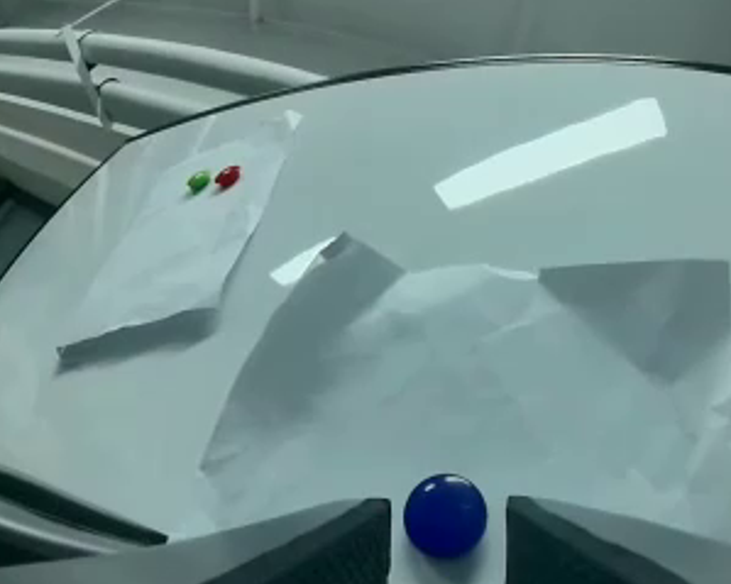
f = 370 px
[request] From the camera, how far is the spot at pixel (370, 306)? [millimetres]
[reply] 188
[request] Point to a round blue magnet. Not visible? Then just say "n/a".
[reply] (443, 516)
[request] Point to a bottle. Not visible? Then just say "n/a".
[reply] n/a
